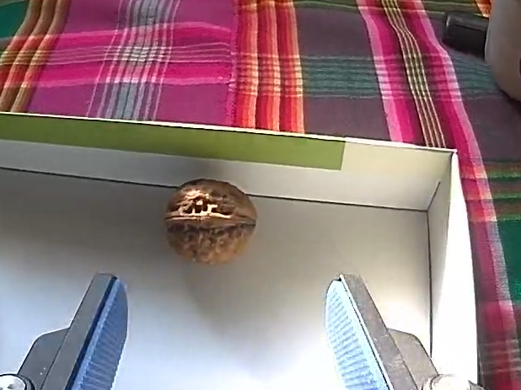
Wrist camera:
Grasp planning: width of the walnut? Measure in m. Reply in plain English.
It's about 0.030 m across.
